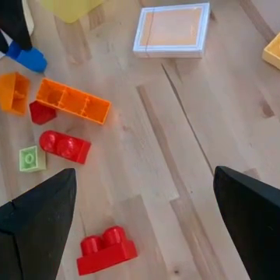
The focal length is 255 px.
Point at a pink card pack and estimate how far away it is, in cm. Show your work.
Pixel: (172, 29)
Endpoints: (137, 29), (206, 30)
Apparent size = √((206 - 137)² + (30 - 29)²) = 69 px
Physical size ≈ 9.1 cm
Distance = focal length × physical size / apparent size = 255 × 9.1 / 69 = 33.6 cm
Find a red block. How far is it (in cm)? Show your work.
Pixel: (106, 250)
Endpoints: (77, 259), (131, 239)
Apparent size = √((131 - 77)² + (259 - 239)²) = 58 px
Physical size ≈ 6.6 cm
Distance = focal length × physical size / apparent size = 255 × 6.6 / 58 = 29.0 cm
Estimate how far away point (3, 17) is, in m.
0.286
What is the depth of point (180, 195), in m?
0.294
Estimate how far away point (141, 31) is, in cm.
33.9
